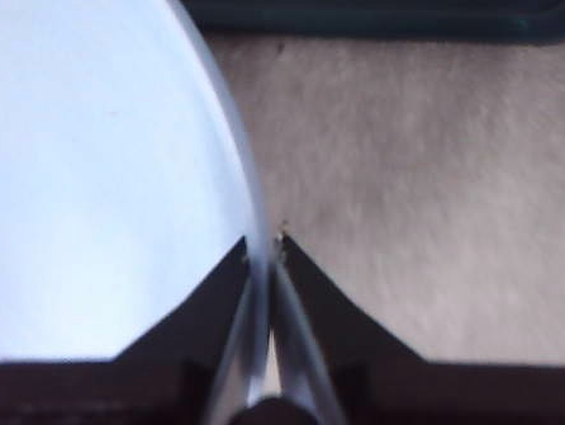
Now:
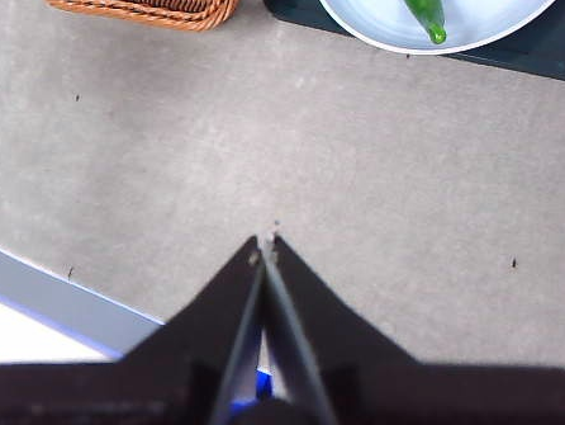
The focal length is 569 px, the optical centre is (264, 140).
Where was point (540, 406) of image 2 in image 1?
on the gripper
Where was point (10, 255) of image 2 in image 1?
out of view
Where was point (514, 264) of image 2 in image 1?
hidden
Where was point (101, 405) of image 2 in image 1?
on the gripper
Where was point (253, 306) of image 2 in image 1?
on the gripper
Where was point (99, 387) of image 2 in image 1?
on the gripper
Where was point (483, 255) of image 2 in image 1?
hidden
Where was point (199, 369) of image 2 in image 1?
on the gripper
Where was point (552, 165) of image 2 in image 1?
[538, 198]
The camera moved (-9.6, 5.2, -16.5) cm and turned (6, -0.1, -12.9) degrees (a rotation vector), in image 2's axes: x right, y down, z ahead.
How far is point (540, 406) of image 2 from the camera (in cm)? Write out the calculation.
In image 1: it moves with the camera, so can't triangulate
Estimated depth ≈ 5.3 cm
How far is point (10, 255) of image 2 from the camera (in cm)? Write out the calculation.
In image 1: out of view, so can't triangulate
Estimated depth ≈ 51.7 cm
